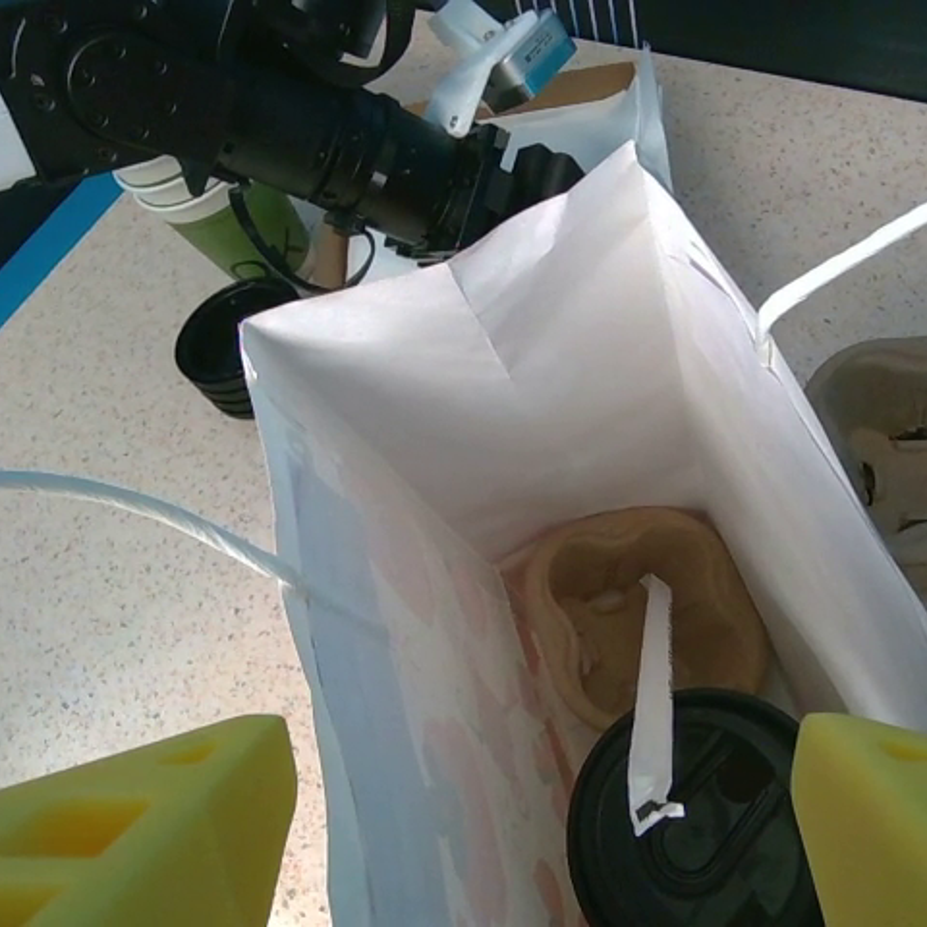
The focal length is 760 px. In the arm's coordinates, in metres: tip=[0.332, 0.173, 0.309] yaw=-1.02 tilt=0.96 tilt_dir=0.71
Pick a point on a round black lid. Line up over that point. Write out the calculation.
Round black lid: at (719, 868)
Spot straight below the gripper: (636, 804)
Gap right in the picture ≈ 0.016 m
Gap up in the picture ≈ -0.014 m
Picture right, in the arm's axes = (cos(yaw), sin(yaw)) = (cos(-1.02), sin(-1.02)) = (0.523, -0.852)
Picture up, in the arm's axes = (-sin(yaw), cos(yaw)) = (0.852, 0.523)
Move = gap right × picture right + gap up × picture up = 0.016 × (0.523, -0.852) + (-0.014) × (0.852, 0.523) = (-0.004, -0.021) m
New position = tip + move = (0.332, 0.173) + (-0.004, -0.021) = (0.328, 0.152) m
Distance to move = √((-0.004)² + (-0.021)²) = 0.021 m
Lined up before the move (within 0.02 m)? 0.021 ≥ 0.02, so no
